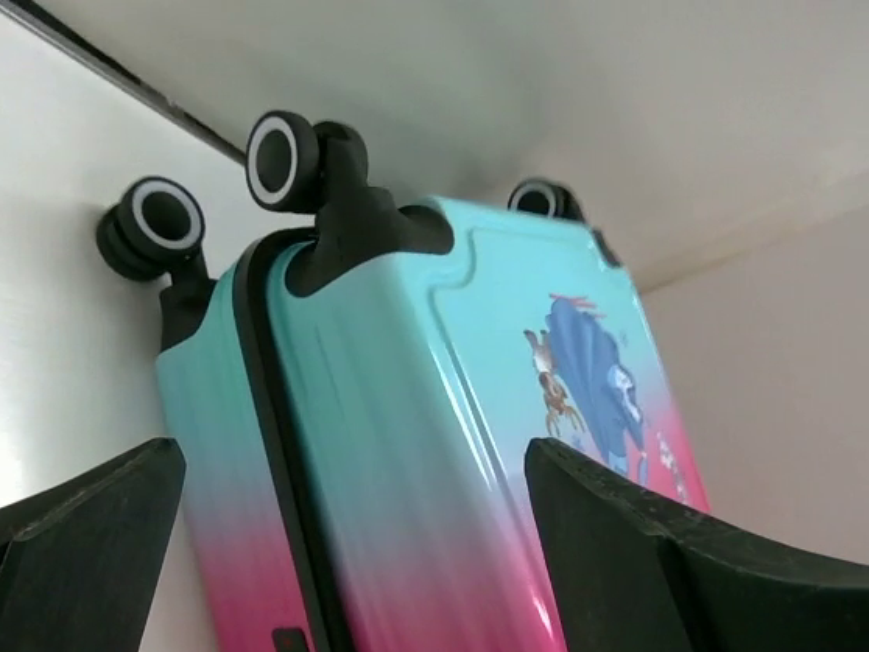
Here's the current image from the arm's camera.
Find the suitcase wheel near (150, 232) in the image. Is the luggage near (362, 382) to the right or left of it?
Right

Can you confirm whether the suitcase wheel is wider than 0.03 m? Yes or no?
Yes

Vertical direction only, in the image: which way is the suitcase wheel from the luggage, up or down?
Up

